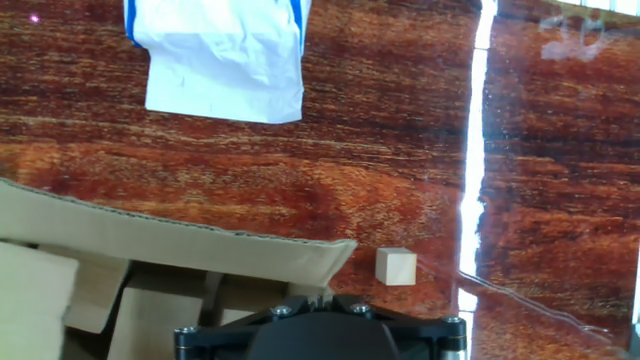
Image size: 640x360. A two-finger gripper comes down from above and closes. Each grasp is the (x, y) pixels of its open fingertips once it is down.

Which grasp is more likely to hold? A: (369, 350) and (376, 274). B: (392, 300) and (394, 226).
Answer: B

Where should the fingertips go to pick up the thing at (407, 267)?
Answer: [[383, 294], [398, 233]]

